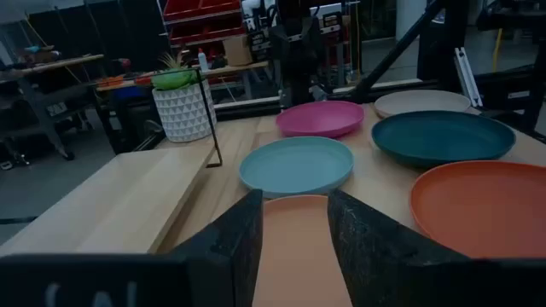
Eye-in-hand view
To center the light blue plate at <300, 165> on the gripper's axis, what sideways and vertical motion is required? 3.1 cm right / 11.6 cm down
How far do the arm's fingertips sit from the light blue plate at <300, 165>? approximately 35.0 cm
